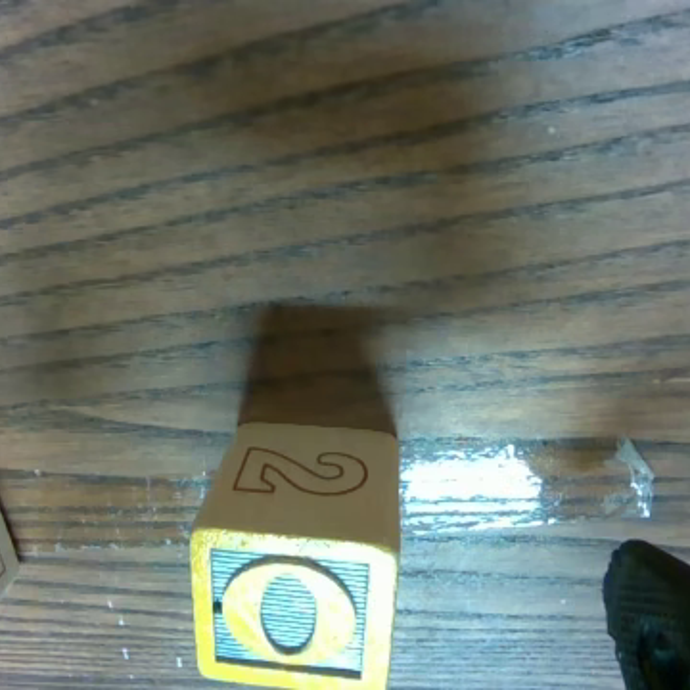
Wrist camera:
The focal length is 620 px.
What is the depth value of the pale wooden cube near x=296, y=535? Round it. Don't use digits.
three inches
